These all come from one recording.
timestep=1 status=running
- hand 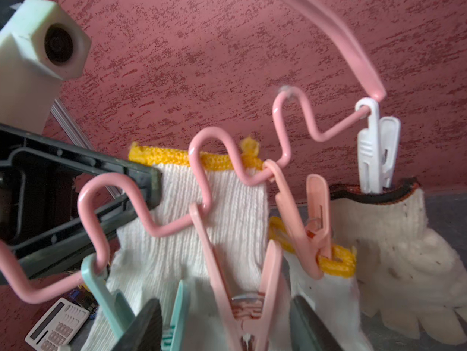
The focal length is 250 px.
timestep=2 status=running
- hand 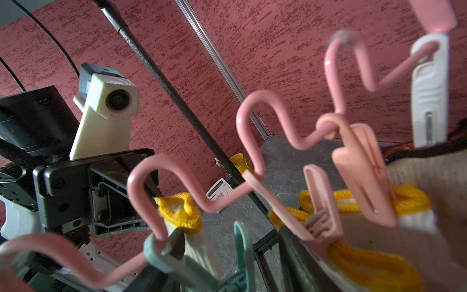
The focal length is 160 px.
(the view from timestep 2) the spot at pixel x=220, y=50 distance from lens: 79 cm
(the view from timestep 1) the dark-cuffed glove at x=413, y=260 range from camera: 20 cm
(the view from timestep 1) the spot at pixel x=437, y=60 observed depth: 45 cm
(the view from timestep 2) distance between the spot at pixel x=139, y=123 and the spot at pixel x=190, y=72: 32 cm
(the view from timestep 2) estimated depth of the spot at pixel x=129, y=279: 40 cm
